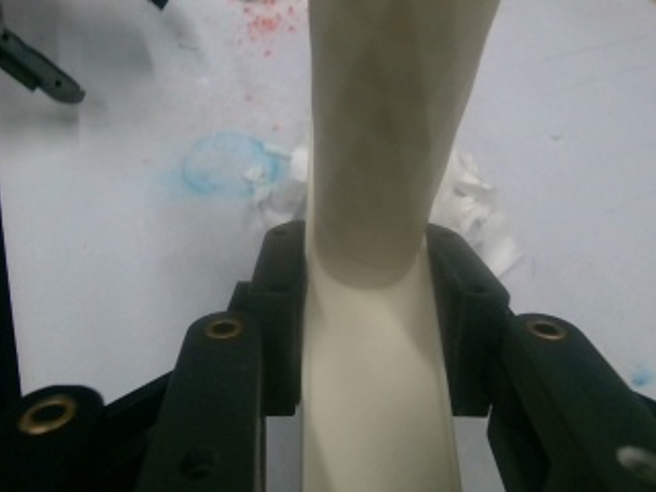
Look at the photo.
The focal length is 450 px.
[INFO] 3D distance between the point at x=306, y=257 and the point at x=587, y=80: 0.30 m
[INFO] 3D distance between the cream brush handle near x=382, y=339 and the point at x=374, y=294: 0.01 m
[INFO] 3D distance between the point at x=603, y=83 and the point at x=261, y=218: 0.26 m
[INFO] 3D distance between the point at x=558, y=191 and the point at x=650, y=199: 0.05 m
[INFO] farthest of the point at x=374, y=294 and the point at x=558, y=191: the point at x=558, y=191
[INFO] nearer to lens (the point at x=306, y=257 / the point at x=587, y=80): the point at x=306, y=257
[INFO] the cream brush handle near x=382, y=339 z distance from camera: 0.08 m
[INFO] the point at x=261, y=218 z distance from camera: 0.21 m
